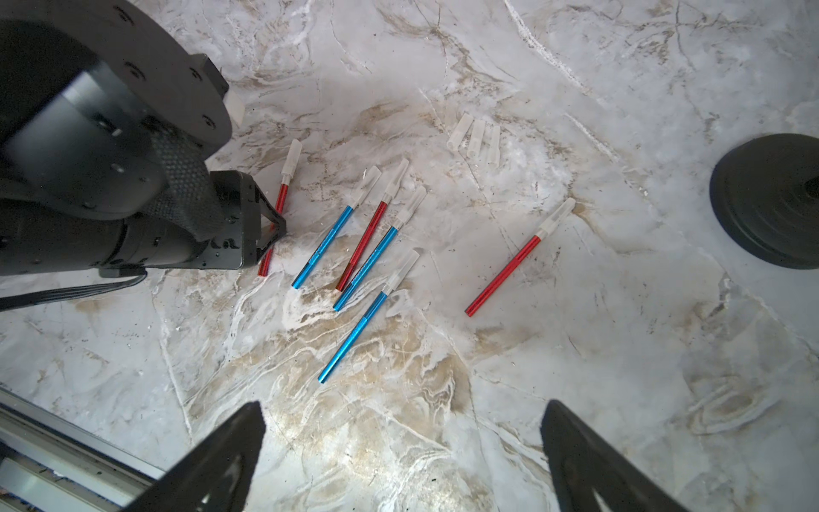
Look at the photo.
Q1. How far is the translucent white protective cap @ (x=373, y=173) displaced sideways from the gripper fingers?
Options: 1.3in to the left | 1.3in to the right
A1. 1.3in to the left

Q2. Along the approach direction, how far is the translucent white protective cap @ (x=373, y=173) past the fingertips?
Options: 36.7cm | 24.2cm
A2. 24.2cm

